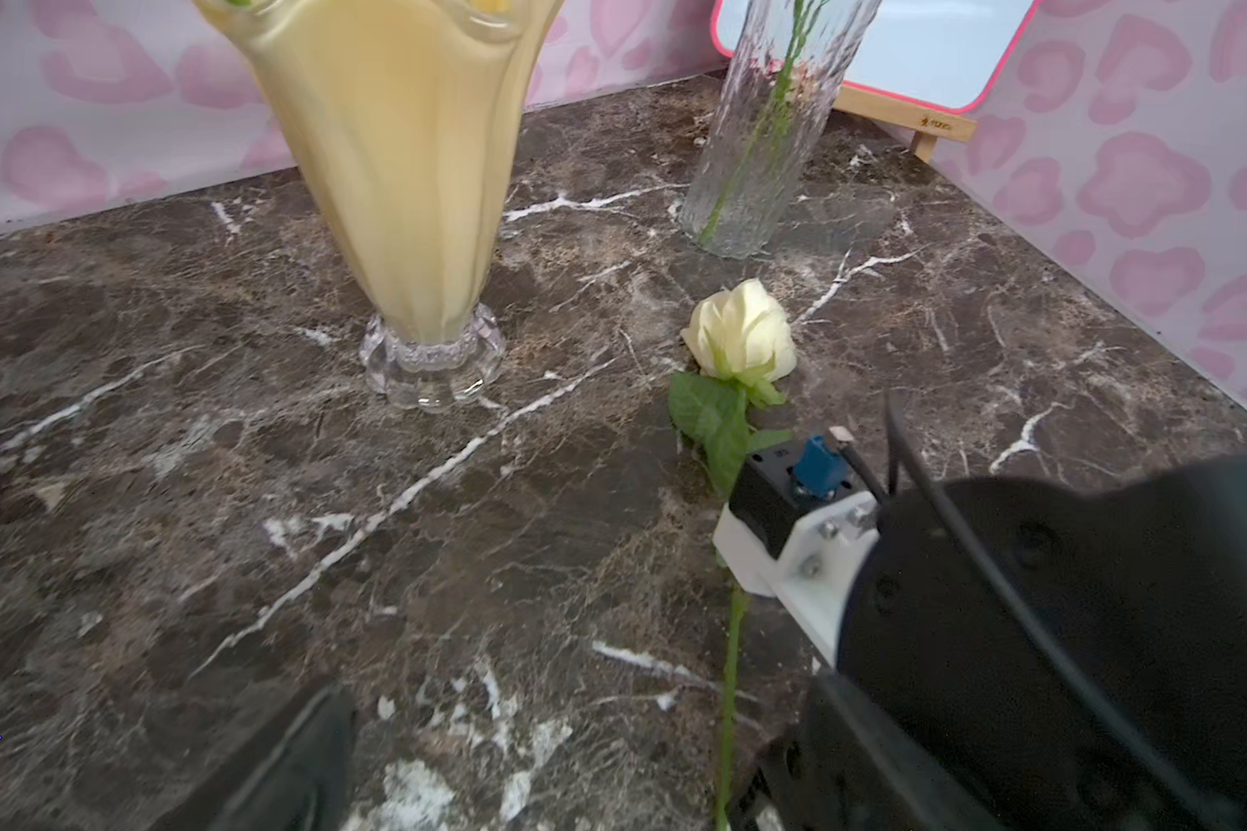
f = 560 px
Prompt: If a tape measure were stretched from the yellow vase to the bare wood easel, which way would it unroll in the image, right or left?
Response: Right

Prompt: Scrolling through this picture from its lower end, which of the bare wood easel or the cream rose at <739, 334> do you come across first?
Response: The cream rose

Prompt: If the picture were gradually cropped from its right side, which of the yellow vase or the cream rose at <739, 334> would survive longer?
Response: The yellow vase

Prompt: With y pointing up, when moving the mouse from the bare wood easel to the cream rose at <739, 334>, is the vertical offset positive or negative?
Response: Negative

Prompt: If both were the same real size, which would look smaller in the photo: the cream rose at <739, 334> or the yellow vase?
Response: The cream rose

Prompt: Moving from the cream rose at <739, 334> to the bare wood easel, does the horizontal pixel coordinate increase?
Response: Yes

